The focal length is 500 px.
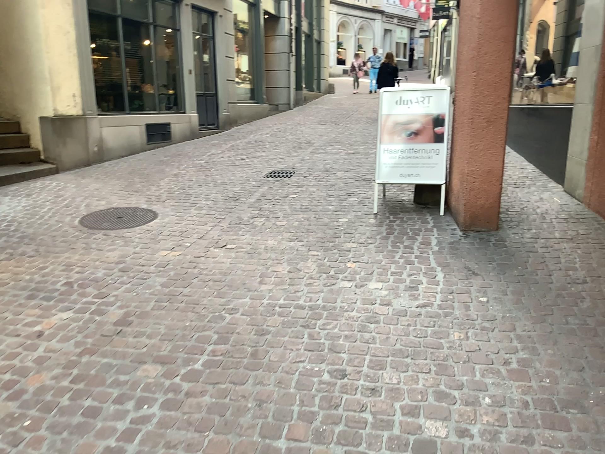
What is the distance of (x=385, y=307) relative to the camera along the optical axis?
2.99 meters

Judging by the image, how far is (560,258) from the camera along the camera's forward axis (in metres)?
3.55

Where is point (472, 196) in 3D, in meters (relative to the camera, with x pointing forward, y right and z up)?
(4.03, 1.40, 0.25)

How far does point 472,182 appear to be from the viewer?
400 cm

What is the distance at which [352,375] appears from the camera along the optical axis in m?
2.35

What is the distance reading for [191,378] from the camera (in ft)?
7.87

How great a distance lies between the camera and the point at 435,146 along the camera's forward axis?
15.0ft

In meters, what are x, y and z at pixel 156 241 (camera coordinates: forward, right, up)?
(4.36, -1.23, -0.12)

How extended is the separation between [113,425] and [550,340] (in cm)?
212

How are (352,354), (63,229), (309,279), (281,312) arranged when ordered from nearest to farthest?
(352,354) < (281,312) < (309,279) < (63,229)

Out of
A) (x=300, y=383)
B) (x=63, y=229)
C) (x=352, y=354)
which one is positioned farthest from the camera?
(x=63, y=229)

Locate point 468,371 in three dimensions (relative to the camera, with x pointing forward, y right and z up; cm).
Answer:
(235, 80, -67)

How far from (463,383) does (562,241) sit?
212 cm

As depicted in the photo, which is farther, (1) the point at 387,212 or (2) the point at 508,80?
(1) the point at 387,212

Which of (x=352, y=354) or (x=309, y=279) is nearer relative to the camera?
(x=352, y=354)

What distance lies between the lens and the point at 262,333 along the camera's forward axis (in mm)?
2777

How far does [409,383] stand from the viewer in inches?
90.0

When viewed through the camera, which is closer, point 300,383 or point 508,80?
point 300,383

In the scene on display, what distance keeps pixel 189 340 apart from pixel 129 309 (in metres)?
0.61

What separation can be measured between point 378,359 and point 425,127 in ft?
8.97

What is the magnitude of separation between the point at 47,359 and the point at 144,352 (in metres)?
0.50

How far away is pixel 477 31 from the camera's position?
375 cm

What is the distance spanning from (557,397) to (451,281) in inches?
47.0
